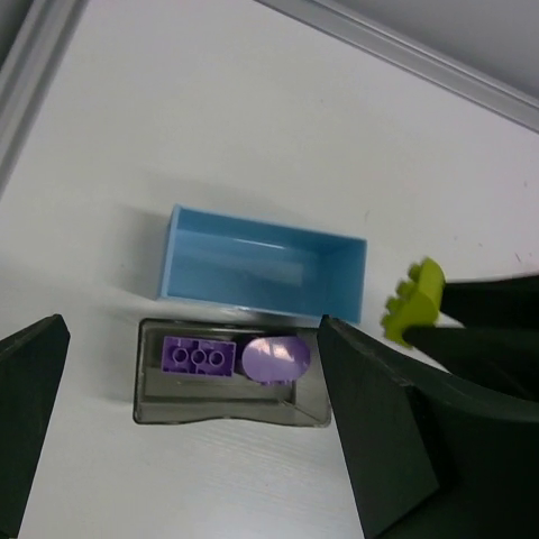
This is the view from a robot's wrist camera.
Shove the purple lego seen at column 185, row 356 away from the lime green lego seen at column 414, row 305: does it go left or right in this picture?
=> left
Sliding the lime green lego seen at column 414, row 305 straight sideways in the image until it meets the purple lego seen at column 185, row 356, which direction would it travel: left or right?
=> left
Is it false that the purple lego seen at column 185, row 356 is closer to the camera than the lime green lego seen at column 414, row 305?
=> yes
